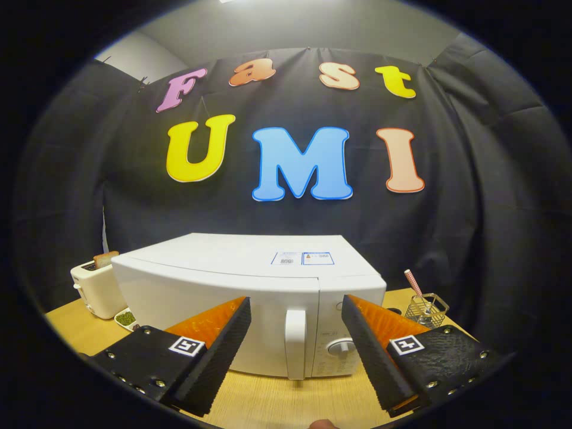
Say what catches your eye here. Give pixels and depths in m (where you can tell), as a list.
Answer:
- wooden table [281, 399]
- white microwave [222, 280]: 0.180 m
- round dial [339, 348]: 0.165 m
- white toaster [94, 289]
- clear glass holder [427, 308]

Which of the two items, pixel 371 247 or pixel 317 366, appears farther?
pixel 371 247

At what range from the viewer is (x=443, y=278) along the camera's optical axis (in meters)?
0.513

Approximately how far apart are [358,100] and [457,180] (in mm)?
533

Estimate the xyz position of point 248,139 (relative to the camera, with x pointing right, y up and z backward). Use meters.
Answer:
(-0.140, 0.317, -0.660)

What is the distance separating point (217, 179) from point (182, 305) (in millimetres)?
568

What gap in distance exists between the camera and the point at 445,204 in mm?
543

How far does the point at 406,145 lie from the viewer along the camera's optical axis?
0.590 metres

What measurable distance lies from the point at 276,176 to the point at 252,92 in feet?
1.536

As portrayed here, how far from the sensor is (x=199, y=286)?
178 millimetres

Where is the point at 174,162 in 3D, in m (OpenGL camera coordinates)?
(-0.462, 0.249, -0.684)

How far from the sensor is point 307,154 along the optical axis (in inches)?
24.86

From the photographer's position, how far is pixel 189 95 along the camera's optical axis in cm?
70.3

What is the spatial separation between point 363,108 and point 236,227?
0.716m

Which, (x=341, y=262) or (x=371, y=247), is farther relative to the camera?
(x=371, y=247)

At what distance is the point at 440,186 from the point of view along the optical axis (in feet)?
1.819

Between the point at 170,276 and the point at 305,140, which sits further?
the point at 305,140

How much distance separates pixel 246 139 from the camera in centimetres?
66.1
